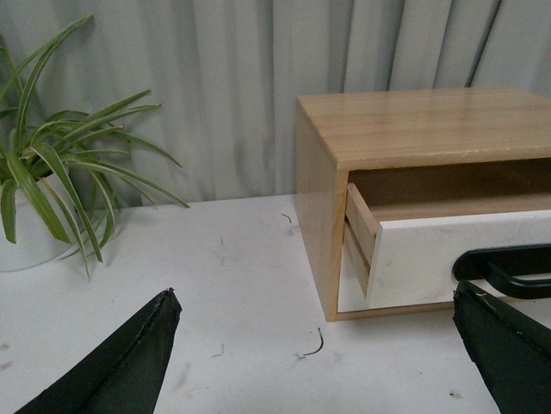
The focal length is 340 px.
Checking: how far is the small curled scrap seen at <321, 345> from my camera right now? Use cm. 38.3 cm
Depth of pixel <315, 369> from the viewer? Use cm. 35.9 cm
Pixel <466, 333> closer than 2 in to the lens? No
